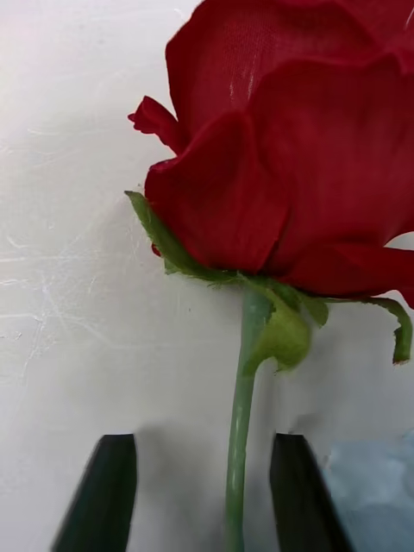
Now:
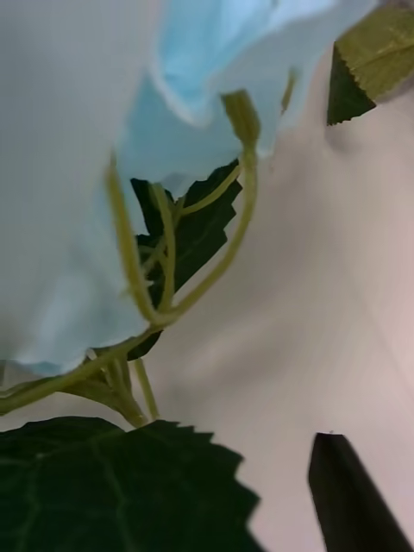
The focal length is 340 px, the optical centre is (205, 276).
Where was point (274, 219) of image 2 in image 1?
out of view
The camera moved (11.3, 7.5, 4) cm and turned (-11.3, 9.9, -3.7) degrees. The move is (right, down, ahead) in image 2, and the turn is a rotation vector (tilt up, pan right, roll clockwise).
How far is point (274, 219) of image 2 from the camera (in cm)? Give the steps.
Same point in image 1: out of view, so can't triangulate
Depth ≈ 12.9 cm
